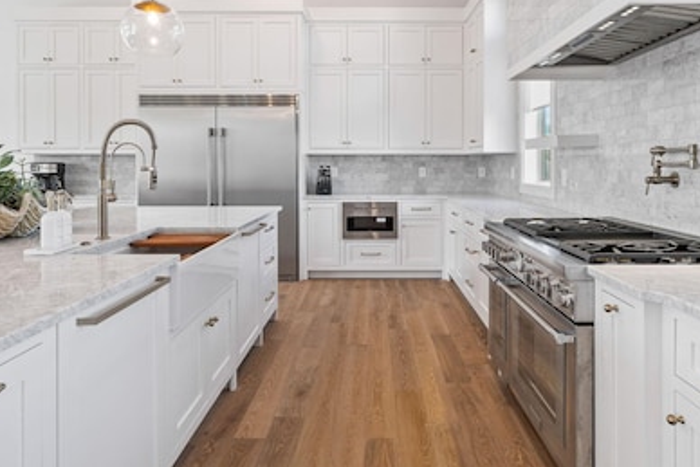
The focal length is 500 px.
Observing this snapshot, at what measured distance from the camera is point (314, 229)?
5162 mm

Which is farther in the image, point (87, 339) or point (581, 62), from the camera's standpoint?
point (581, 62)

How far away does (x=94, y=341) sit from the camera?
1347 millimetres

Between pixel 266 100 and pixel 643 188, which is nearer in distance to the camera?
pixel 643 188

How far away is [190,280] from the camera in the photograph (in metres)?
2.03

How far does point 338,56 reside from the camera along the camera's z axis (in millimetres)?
5131

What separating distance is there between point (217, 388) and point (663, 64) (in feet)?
8.26

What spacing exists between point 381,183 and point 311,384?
10.4 feet

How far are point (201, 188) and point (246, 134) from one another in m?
0.70

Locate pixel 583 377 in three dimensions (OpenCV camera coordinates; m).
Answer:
(0.76, 0.46, 1.66)

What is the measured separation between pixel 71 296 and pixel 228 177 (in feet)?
12.6

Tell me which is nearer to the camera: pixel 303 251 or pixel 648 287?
pixel 648 287

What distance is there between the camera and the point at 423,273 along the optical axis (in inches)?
204

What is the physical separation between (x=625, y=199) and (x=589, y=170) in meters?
0.47

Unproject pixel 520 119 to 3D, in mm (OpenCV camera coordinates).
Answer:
(1580, -1057, 4456)

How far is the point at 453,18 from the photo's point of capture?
4995mm

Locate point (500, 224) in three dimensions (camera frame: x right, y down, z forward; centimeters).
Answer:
(79, -6, 257)

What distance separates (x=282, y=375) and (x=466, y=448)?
1.15 metres

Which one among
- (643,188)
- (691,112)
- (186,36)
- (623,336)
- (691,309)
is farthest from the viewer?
(186,36)

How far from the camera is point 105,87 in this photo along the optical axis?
527cm

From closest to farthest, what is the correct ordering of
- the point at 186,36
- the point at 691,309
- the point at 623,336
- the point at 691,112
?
the point at 691,309, the point at 623,336, the point at 691,112, the point at 186,36

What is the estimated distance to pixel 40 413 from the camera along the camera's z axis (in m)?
1.15

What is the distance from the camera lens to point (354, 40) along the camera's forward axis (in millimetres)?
5104
